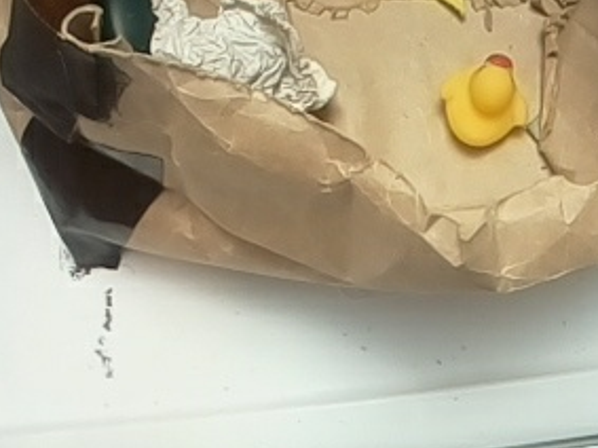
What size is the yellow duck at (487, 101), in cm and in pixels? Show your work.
True span: about 2.9 cm
Edges: (449, 121), (517, 87)
Apparent span = sqrt((517 - 449)^2 + (121 - 87)^2) = 76 px
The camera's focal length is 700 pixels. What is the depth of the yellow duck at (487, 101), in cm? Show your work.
Distance from the camera = focal length * true span / apparent span = 700 * 2.9 / 76 = 26.7 cm
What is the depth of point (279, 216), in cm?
18.9
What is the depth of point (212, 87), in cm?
16.3
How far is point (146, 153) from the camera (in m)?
0.190
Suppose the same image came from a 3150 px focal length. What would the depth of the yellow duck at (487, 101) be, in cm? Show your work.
Distance from the camera = focal length * true span / apparent span = 3150 * 2.9 / 76 = 120.2 cm
